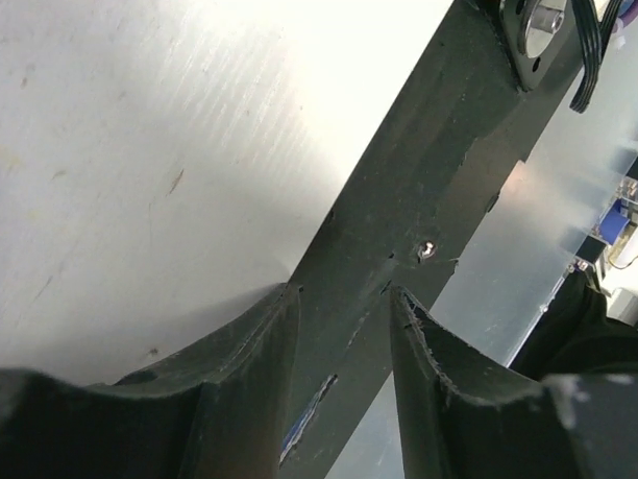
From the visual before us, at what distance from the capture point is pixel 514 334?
0.515 m

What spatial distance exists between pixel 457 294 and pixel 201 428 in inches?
9.63

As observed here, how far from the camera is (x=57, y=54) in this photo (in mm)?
77

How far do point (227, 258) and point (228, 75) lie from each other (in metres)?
0.050

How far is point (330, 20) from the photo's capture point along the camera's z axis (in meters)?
0.110

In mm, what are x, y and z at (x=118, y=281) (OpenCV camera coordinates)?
(-45, 10, 107)

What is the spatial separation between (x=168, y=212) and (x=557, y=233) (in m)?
0.396

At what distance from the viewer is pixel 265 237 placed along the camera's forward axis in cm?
13.3

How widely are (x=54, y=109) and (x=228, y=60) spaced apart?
0.035 metres

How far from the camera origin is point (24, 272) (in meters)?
0.091

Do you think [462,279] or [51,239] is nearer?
[51,239]

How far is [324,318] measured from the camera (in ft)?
0.595

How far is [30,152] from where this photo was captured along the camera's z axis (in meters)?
0.081

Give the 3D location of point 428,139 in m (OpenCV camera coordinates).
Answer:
(0.042, -0.038, 0.169)

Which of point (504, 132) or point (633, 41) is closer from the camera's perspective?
point (504, 132)

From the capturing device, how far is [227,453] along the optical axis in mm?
74

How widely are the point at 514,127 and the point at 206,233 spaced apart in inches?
6.67

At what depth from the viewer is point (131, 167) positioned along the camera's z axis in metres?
0.095

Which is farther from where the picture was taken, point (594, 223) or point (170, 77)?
point (594, 223)

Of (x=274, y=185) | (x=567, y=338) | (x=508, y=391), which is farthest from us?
(x=567, y=338)

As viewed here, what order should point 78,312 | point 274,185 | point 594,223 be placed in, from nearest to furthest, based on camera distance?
point 78,312 → point 274,185 → point 594,223

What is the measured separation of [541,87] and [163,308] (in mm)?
202

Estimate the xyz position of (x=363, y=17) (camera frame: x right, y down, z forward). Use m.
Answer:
(0.012, -0.058, 0.116)
